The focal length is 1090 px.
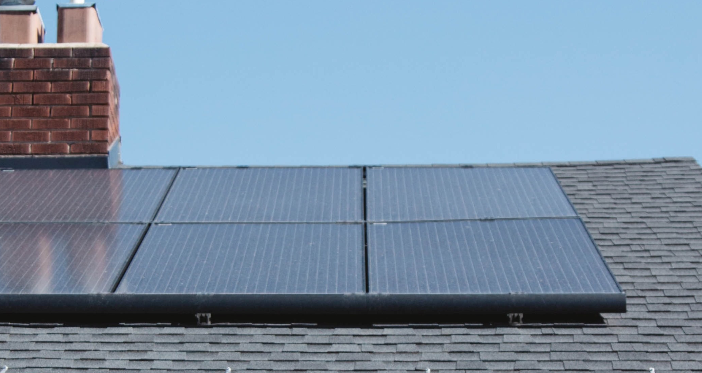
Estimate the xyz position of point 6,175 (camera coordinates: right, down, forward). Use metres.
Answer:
(-2.57, -0.08, 8.09)

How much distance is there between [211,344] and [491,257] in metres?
1.74

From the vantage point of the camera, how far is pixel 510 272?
6.15 metres

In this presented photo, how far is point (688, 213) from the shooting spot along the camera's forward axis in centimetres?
771

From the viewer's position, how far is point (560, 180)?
8.61 meters

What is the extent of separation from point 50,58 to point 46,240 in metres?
2.64

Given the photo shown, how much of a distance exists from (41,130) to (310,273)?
3526 millimetres

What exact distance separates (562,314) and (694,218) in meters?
2.14

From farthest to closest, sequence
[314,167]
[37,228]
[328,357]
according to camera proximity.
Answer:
[314,167], [37,228], [328,357]

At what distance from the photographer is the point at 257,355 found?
5592 mm

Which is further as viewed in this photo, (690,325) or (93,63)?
(93,63)

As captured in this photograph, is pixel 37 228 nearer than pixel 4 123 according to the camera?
Yes

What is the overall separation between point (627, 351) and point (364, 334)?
1.36 m

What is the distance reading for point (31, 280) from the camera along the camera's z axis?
19.8 ft

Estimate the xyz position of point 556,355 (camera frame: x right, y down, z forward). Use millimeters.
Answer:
(1046, 866, 5604)

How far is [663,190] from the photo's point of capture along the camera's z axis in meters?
8.18

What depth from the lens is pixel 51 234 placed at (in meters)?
6.71

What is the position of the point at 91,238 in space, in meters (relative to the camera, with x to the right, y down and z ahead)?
(-1.59, 0.32, 6.65)

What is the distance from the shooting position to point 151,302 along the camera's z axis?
19.2ft

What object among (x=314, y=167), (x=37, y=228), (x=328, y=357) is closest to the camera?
(x=328, y=357)

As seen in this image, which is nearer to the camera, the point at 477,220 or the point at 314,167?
the point at 477,220

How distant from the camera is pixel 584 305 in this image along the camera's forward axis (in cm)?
583

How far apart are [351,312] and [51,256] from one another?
1845mm
